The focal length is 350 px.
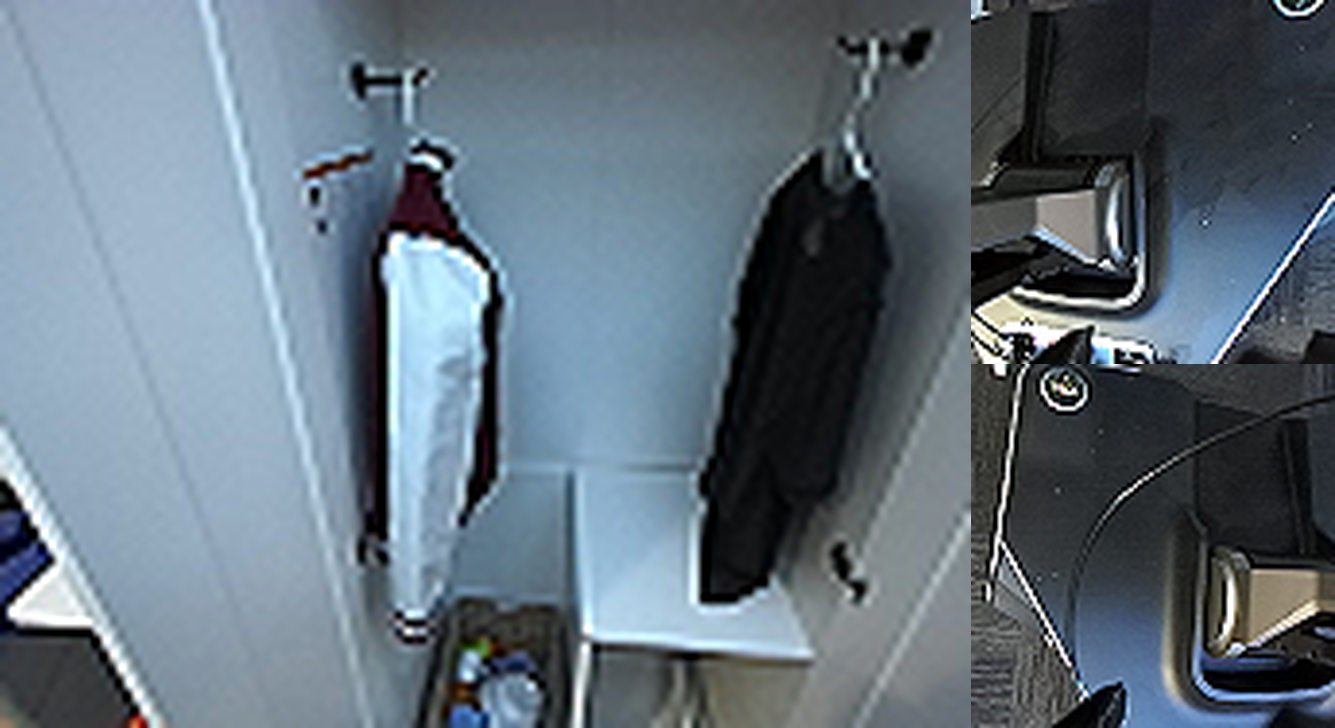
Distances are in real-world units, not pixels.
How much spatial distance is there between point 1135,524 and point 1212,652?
0.571 ft

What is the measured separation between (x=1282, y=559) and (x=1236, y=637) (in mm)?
110

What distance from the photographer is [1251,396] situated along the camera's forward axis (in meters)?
0.821

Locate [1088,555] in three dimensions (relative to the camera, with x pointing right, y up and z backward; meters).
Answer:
(-0.072, -0.011, -0.400)

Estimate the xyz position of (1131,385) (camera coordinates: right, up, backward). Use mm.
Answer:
(-27, 210, -461)

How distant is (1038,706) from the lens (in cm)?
65.8

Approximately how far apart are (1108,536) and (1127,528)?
26mm

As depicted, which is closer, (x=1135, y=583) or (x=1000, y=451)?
(x=1135, y=583)

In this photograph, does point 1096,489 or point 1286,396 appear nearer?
point 1096,489

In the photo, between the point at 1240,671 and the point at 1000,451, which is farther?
the point at 1000,451

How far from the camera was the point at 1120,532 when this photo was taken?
0.416 metres

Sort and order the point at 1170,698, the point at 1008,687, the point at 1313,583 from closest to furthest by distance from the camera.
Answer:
the point at 1313,583, the point at 1170,698, the point at 1008,687

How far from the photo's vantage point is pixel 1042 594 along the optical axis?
1.239 ft

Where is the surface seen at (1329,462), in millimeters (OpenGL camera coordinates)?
(277, 131, -536)

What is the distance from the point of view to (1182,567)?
0.410 metres

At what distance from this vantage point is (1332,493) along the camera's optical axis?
524mm

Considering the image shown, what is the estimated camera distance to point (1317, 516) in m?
0.506

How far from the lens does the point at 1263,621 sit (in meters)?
0.308

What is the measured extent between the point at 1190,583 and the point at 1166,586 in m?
0.029

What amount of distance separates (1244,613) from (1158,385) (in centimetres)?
32.7

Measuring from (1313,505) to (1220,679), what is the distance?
0.287m

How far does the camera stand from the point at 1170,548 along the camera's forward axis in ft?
1.392

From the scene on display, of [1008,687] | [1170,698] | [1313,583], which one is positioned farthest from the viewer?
[1008,687]
